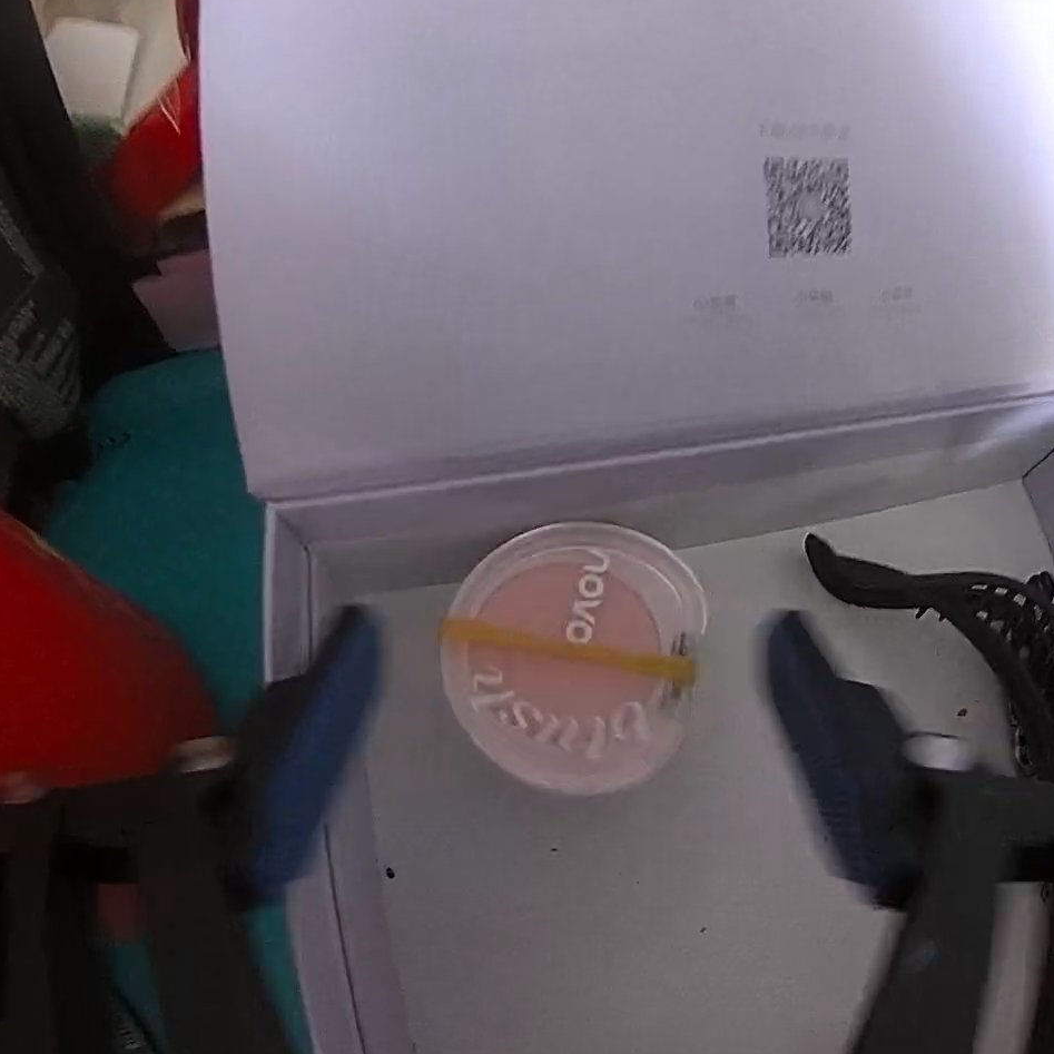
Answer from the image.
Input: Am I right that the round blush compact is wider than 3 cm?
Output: yes
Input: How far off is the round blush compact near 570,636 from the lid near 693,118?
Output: 9.9 cm
